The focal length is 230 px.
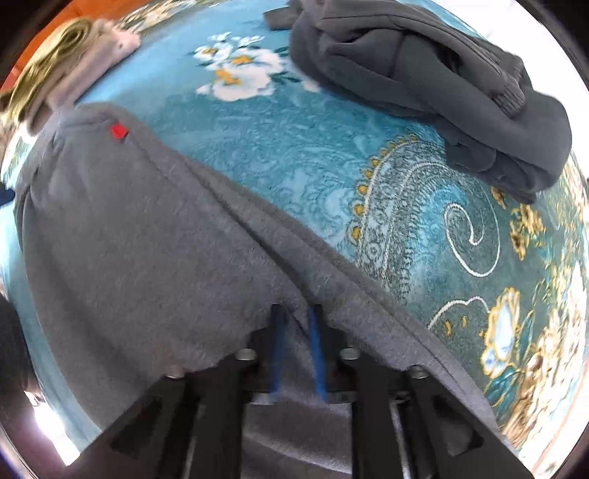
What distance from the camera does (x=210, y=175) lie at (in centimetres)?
12.6

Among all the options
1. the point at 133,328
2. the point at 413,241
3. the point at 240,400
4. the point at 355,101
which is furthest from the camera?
the point at 355,101

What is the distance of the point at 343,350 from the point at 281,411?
2.58 inches

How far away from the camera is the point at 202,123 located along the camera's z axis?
15.2cm

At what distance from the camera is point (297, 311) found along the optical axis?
0.117 meters

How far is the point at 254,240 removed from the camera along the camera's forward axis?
0.400 ft

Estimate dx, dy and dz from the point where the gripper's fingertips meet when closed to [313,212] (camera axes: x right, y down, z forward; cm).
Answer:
(1.1, -6.2, 1.2)

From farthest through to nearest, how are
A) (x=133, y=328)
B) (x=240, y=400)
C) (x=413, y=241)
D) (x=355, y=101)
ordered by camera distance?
(x=355, y=101)
(x=413, y=241)
(x=133, y=328)
(x=240, y=400)

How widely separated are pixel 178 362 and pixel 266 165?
0.138m

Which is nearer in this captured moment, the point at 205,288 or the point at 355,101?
the point at 205,288

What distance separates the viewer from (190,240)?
0.123 m

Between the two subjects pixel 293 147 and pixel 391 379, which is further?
pixel 293 147

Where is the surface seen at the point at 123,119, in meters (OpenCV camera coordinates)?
(-0.155, -0.122, 0.135)

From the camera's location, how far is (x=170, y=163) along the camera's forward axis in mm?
127

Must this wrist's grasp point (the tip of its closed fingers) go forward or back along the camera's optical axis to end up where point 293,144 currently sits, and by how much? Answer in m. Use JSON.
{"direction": "forward", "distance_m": 0.021}

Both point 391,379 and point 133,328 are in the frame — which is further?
point 133,328

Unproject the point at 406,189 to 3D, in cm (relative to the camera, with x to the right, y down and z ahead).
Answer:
(8.4, -4.7, 14.9)

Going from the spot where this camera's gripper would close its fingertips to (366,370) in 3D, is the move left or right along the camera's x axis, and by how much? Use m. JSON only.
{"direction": "right", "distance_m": 0.024}

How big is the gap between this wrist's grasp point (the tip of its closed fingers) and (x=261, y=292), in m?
0.026

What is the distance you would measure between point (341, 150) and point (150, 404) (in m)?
0.180

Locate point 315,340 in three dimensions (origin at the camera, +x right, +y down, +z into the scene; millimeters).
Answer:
(9, 38, 93)

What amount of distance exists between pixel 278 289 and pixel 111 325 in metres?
0.117

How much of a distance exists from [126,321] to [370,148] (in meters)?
0.211

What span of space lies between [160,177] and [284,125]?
9.9 cm

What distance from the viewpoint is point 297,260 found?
121 millimetres

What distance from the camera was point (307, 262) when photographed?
12.1 centimetres

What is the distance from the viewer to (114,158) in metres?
0.129
